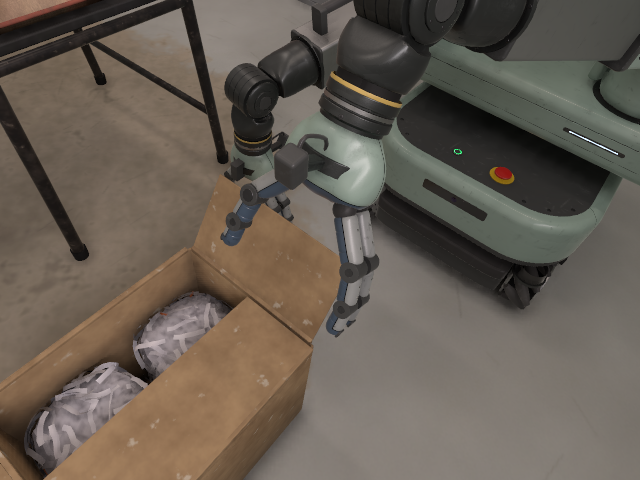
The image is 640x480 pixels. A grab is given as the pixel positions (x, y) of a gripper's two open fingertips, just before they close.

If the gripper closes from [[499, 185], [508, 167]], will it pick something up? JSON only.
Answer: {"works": true}

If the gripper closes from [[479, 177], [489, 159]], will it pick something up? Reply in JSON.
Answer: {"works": false, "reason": "misses"}

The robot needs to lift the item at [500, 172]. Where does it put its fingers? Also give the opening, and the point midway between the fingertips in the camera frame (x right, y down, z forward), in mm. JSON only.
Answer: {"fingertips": [[488, 169], [516, 181]], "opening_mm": 57, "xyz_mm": [353, -125, 862]}

